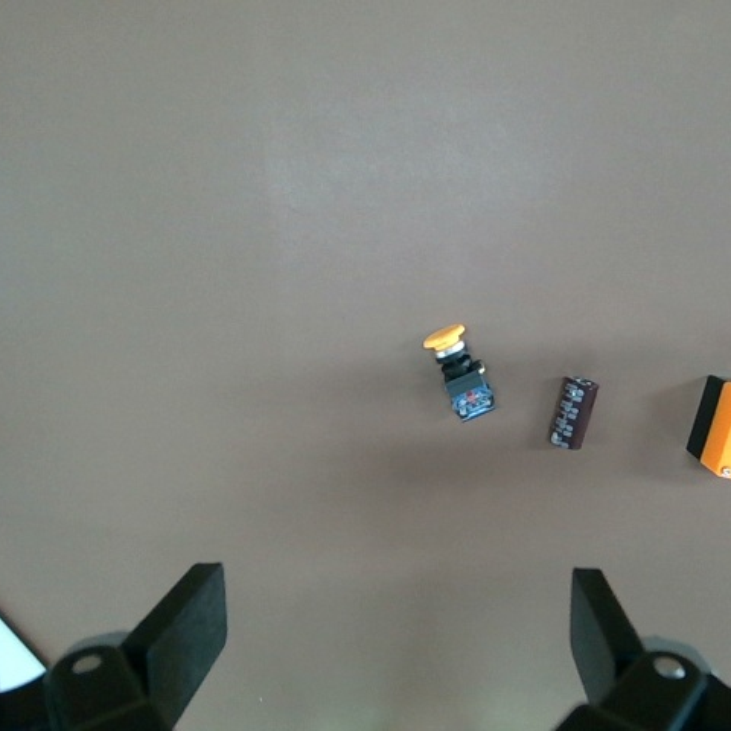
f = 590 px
How far should the fingers shift up or down, in the wrist frame, to be in line with the orange-yellow cap?
Answer:
Up 2 inches
Estimate the distance between the camera and the orange-yellow cap.
Answer:
Around 20 inches
Do I correct left or right to get aligned with the orange-yellow cap?
Answer:
Right
